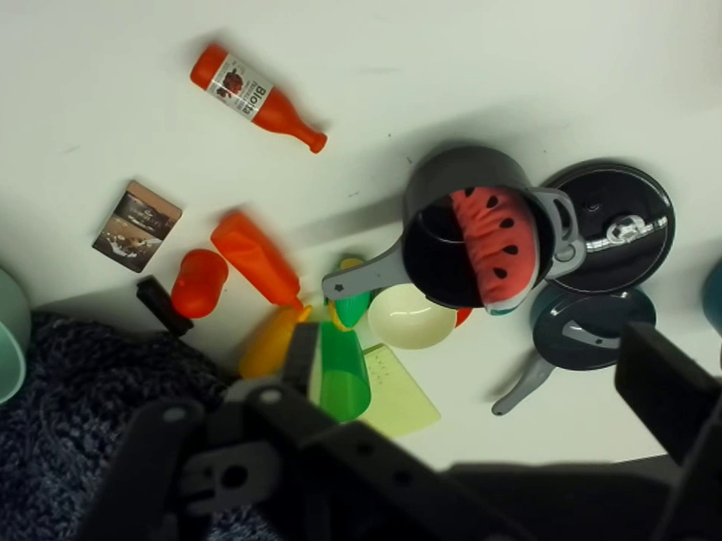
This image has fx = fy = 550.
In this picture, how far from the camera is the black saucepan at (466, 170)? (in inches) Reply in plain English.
The photo places the black saucepan at (466, 170) at a depth of 16.0 inches.
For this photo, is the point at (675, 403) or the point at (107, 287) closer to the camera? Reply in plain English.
Comparing the point at (675, 403) with the point at (107, 287), the nearer to the camera is the point at (675, 403).
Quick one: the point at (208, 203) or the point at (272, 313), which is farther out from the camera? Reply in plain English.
Checking the point at (272, 313) against the point at (208, 203), the farther from the camera turns out to be the point at (272, 313).
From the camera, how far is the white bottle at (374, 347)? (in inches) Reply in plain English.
No white bottle in view, so I can't say.
